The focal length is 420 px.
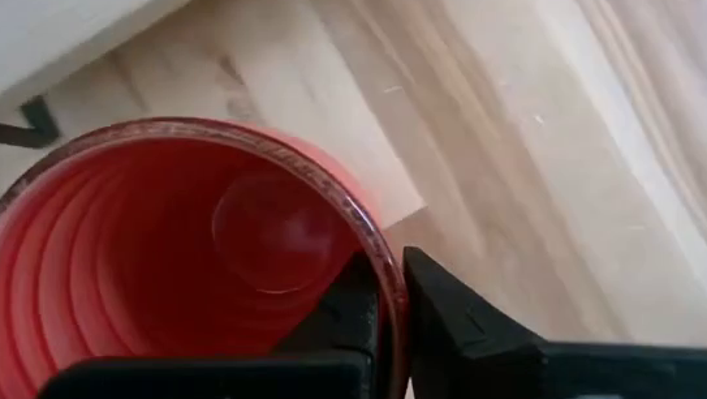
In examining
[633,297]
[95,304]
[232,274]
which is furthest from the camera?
[633,297]

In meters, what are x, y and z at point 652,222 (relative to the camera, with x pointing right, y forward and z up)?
(0.132, 0.188, -0.010)

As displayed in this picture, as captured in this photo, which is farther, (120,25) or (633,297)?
(633,297)

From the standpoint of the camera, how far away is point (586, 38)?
19.0 centimetres

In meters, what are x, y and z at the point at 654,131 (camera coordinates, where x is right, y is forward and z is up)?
(0.134, 0.188, 0.030)

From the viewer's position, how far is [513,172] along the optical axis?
0.623 ft

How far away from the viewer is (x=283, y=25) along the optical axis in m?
0.194

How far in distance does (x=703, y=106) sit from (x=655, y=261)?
72 millimetres

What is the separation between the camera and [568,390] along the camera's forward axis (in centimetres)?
3.7

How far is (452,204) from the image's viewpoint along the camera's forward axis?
19.0 cm

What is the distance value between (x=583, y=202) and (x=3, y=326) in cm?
20.6

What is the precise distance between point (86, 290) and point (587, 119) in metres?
0.202

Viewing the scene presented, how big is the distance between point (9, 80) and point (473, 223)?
0.625ft

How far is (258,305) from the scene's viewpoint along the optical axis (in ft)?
0.480

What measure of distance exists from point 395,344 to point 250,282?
83mm

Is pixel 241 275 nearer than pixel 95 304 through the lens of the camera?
No

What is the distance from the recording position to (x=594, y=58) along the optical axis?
0.190m

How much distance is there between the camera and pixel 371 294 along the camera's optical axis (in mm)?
79

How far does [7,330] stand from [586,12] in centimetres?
23.7

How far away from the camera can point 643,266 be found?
18.7 cm

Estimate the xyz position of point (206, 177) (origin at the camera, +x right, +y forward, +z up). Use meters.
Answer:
(-0.048, 0.137, 0.007)

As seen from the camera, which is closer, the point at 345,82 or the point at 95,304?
the point at 95,304

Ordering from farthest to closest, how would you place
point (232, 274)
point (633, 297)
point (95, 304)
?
1. point (633, 297)
2. point (232, 274)
3. point (95, 304)
